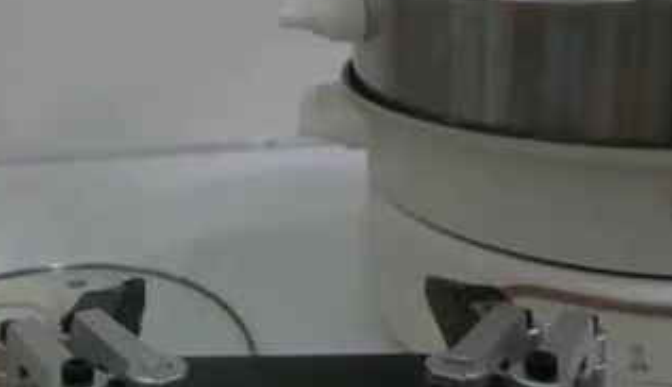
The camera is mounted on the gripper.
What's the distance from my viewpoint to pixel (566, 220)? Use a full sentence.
In camera coordinates, pixel (566, 220) has a depth of 30.5 centimetres.
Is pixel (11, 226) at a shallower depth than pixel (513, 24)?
Nope
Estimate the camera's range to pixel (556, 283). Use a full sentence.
Measured from the camera, pixel (556, 283) is 31.7 centimetres away.
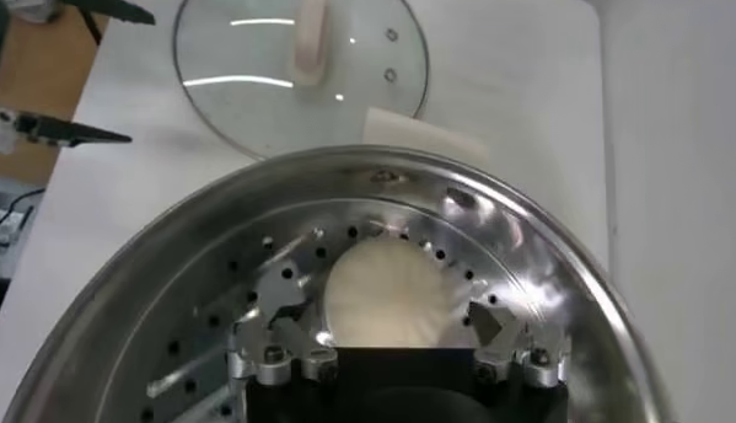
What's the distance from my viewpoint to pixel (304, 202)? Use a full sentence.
In camera coordinates, pixel (304, 202) has a depth of 24.4 centimetres.
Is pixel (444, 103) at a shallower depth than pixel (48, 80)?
Yep
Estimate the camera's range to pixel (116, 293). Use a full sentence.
Measured from the camera, pixel (116, 293) is 16.8 centimetres away.
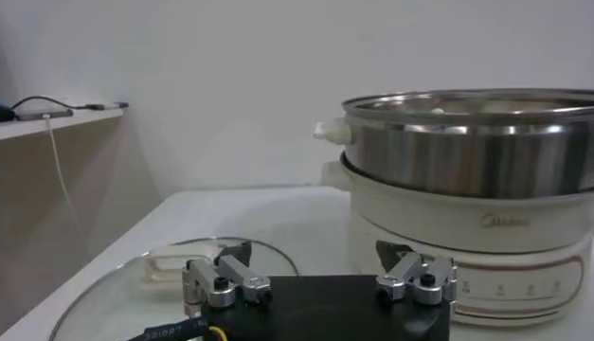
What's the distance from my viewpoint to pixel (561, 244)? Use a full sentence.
In camera coordinates, pixel (561, 244) has a depth of 28.2 centimetres.
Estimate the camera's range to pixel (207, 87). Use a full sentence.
Measured from the camera, pixel (207, 87) is 70.4 centimetres away.
